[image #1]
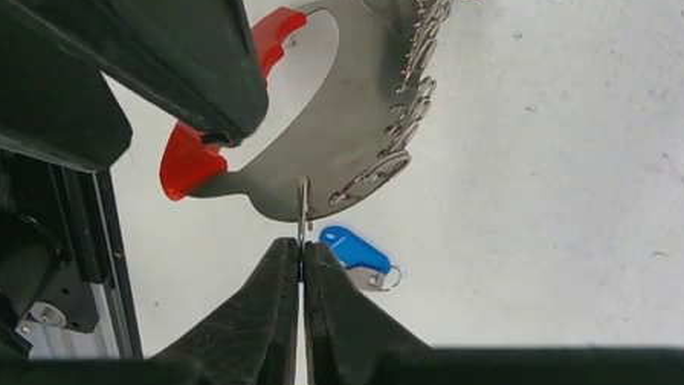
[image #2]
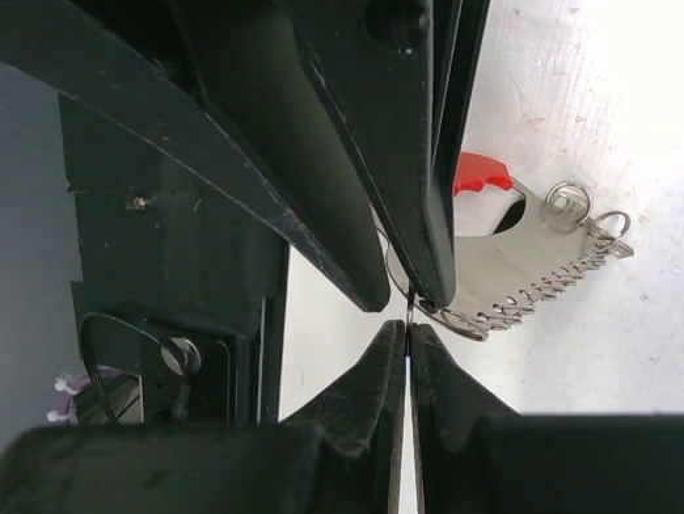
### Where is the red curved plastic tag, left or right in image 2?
right

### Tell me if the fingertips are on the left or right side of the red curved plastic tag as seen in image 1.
right

